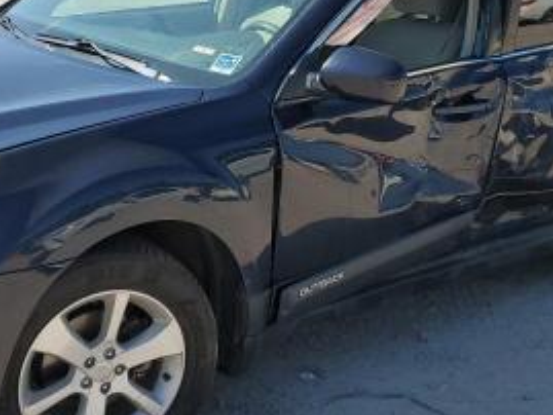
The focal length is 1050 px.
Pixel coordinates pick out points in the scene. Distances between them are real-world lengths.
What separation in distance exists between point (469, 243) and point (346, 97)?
3.45ft

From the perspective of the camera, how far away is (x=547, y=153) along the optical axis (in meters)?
4.41

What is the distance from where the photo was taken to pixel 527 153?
4.33m

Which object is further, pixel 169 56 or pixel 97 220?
pixel 169 56

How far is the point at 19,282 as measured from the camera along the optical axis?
2727mm

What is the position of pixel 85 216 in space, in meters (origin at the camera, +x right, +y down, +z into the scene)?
(-0.52, 0.03, 2.84)

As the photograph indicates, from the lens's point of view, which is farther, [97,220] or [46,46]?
[46,46]

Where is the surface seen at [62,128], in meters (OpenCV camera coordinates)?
(-0.61, -0.22, 2.94)

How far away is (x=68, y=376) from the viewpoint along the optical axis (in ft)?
9.81

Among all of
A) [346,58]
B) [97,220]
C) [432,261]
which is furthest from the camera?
[432,261]

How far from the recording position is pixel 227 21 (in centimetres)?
377

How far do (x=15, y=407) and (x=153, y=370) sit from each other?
49 cm

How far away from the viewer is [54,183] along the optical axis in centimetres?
282

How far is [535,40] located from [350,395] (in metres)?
1.62

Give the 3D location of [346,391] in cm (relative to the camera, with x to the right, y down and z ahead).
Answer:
(25, 66, 384)

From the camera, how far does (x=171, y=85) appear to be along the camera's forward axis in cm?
333

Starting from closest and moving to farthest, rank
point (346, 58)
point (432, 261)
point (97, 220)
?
1. point (97, 220)
2. point (346, 58)
3. point (432, 261)

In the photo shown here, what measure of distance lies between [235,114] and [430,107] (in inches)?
35.4

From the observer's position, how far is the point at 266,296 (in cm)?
346

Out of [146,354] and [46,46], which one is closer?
[146,354]

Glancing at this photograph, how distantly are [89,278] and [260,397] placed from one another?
3.53 feet

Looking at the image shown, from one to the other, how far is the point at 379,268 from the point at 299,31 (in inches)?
35.9

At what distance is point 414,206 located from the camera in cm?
390
